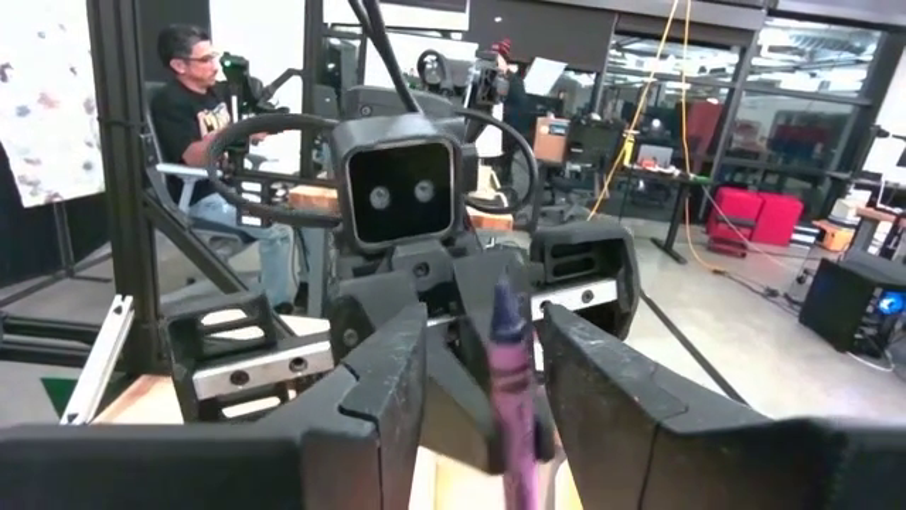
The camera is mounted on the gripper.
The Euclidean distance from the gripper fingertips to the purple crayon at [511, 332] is 0.5 centimetres.
